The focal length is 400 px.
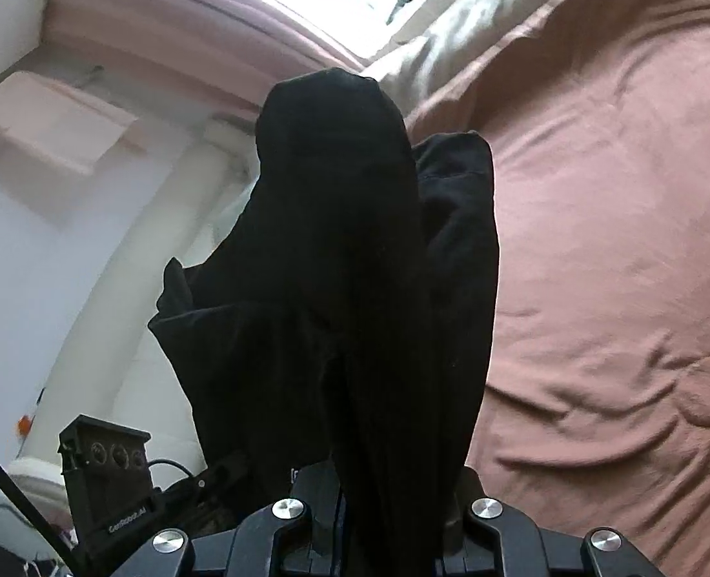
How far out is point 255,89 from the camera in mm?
1588

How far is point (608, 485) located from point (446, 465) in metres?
0.23

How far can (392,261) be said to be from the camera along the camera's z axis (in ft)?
0.29

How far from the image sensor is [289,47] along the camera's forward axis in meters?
1.44

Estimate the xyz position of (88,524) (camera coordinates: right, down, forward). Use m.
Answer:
(-0.163, 0.134, 0.173)

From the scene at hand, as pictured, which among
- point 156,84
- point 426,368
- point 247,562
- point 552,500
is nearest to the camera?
point 247,562

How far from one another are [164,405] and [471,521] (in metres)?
1.28

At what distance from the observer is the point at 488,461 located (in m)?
0.33

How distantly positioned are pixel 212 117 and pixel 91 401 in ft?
4.41

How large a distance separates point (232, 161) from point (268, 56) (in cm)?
55.8

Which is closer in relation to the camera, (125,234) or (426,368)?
(426,368)

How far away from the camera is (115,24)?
4.241 feet

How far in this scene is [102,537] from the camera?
0.539ft

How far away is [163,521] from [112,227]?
61.49 inches

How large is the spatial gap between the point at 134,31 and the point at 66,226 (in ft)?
2.95

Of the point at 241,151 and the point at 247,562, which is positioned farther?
the point at 241,151

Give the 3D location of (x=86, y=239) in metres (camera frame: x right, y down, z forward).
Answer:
(-1.044, -0.215, 1.328)

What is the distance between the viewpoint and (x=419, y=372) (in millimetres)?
86

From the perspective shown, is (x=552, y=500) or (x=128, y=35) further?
(x=128, y=35)

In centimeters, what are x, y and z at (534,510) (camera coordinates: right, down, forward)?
(13.9, 17.2, 26.1)

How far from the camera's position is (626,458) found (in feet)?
0.74

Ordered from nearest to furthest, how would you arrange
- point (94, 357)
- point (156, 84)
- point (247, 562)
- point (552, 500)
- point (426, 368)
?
1. point (247, 562)
2. point (426, 368)
3. point (552, 500)
4. point (94, 357)
5. point (156, 84)

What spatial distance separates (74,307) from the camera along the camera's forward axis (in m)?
1.19
